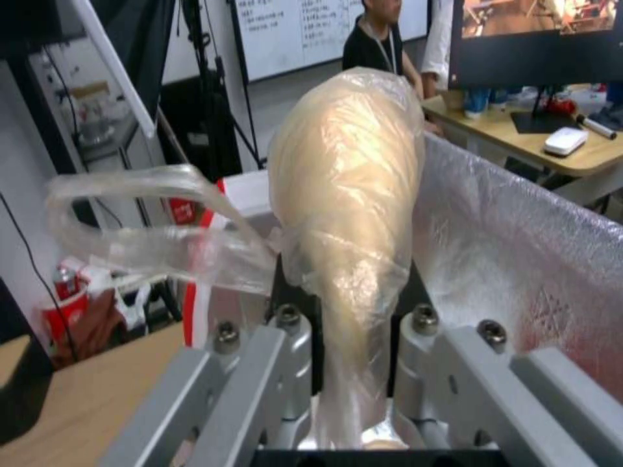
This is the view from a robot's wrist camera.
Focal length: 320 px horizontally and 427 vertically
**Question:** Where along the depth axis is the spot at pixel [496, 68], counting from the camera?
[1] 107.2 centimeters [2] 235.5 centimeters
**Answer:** [1] 107.2 centimeters

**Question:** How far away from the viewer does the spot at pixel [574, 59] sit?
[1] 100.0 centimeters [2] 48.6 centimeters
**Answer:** [1] 100.0 centimeters

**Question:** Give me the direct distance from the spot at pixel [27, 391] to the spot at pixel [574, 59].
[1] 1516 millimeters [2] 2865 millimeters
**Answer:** [1] 1516 millimeters

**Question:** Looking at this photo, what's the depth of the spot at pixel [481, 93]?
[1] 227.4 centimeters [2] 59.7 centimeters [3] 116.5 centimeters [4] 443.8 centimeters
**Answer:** [3] 116.5 centimeters

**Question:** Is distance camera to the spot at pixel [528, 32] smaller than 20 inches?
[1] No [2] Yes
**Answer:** [1] No

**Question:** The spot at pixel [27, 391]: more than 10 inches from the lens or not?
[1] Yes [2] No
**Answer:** [1] Yes

